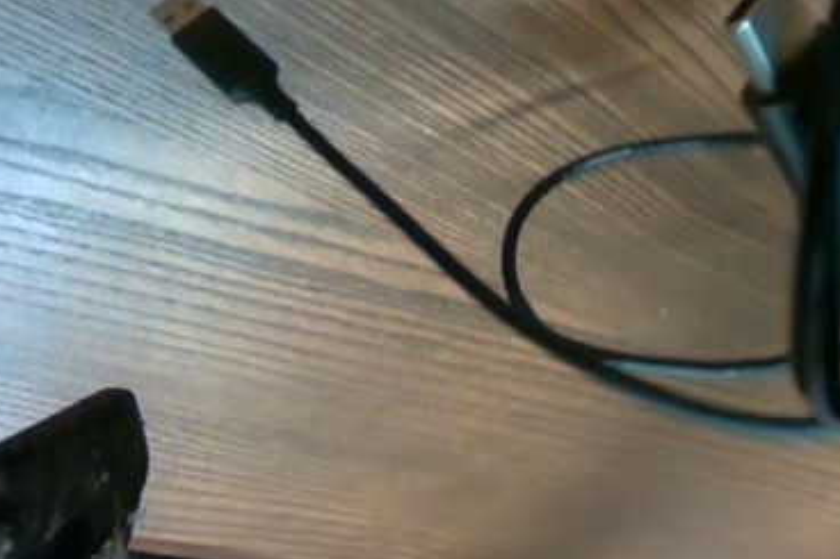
The black USB plug @ 215,44 is located 186 mm from the end effector's fingertips.
